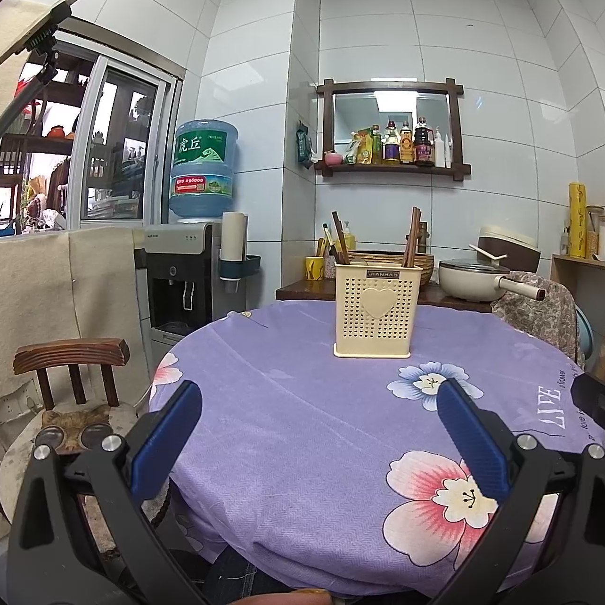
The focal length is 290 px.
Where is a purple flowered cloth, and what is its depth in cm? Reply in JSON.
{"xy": [324, 465], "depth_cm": 22.7}
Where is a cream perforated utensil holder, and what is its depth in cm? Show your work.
Position in the image: (377, 297)
Opposite edges: (336, 309), (414, 311)
Size in pixels = √((414 - 336)² + (311 - 309)²) = 78 px
True size ≈ 12.9 cm
Distance from the camera = focal length × true size / size in pixels = 290 × 12.9 / 78 = 48.0 cm
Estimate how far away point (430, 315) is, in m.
0.712
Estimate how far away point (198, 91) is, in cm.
108.7
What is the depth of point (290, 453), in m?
0.241
